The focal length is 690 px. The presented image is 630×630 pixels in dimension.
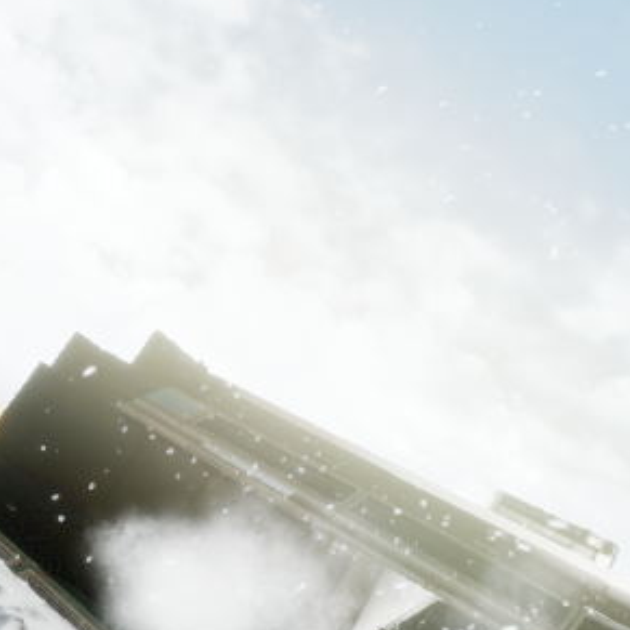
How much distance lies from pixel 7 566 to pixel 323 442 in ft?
19.5

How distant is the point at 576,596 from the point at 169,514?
6.39 meters

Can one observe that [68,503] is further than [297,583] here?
Yes

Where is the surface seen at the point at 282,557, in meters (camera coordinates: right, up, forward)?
(-0.45, -3.54, 10.03)

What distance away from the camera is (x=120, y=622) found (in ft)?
34.7

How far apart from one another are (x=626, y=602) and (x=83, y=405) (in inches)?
388

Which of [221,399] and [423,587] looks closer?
[423,587]

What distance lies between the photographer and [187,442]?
12220 millimetres

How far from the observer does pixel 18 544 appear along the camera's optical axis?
1165cm

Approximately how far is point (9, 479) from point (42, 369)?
2.29 metres

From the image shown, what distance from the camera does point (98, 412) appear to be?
1296cm

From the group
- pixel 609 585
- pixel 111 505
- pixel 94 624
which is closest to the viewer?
pixel 94 624

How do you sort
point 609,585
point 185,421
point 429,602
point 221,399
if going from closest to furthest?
point 429,602 → point 609,585 → point 185,421 → point 221,399

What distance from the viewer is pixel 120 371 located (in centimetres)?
1460

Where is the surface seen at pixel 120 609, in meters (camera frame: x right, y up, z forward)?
(-2.95, -4.53, 10.68)

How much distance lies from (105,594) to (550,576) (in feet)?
22.8

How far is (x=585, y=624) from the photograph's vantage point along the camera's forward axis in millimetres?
12791

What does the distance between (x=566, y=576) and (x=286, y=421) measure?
629 cm

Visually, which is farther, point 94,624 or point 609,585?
point 609,585

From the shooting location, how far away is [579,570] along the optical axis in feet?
35.9

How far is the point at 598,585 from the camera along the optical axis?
10614 mm

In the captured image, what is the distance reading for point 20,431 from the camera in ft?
44.4

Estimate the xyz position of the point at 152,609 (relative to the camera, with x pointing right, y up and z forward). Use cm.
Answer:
(-241, -444, 1046)
